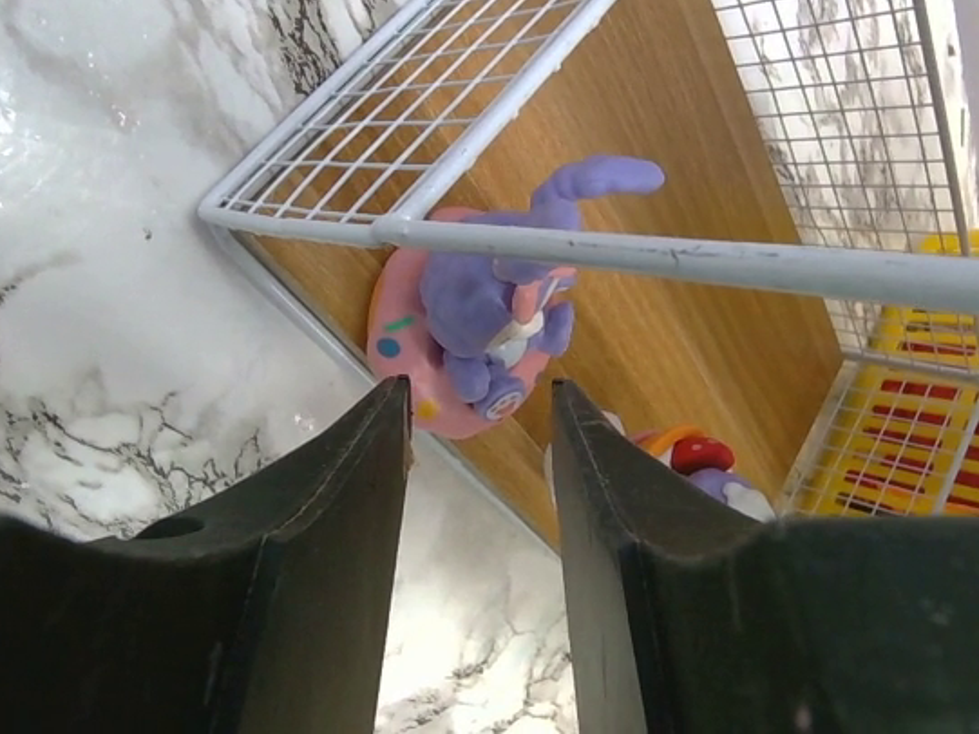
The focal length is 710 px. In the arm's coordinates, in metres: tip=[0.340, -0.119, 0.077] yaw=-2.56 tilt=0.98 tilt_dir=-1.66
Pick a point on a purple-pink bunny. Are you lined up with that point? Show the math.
Purple-pink bunny: at (465, 290)
Spot straight below the gripper: (354, 356)
Error right in the image ≈ 0.009 m
Error up in the image ≈ 0.021 m
Image right, in the arm's axes = (cos(yaw), sin(yaw)) = (cos(-2.56), sin(-2.56)) = (-0.836, -0.549)
Image up, in the arm's axes = (-sin(yaw), cos(yaw)) = (0.549, -0.836)
Move = error right × image right + error up × image up = 0.009 × (-0.836, -0.549) + 0.021 × (0.549, -0.836) = (0.004, -0.022) m
New position = tip + move = (0.340, -0.119) + (0.004, -0.022) = (0.344, -0.141) m
Distance to move = √(0.004² + (-0.022)²) = 0.022 m
Lined up (within 0.02 m)? 0.022 ≥ 0.02, so no
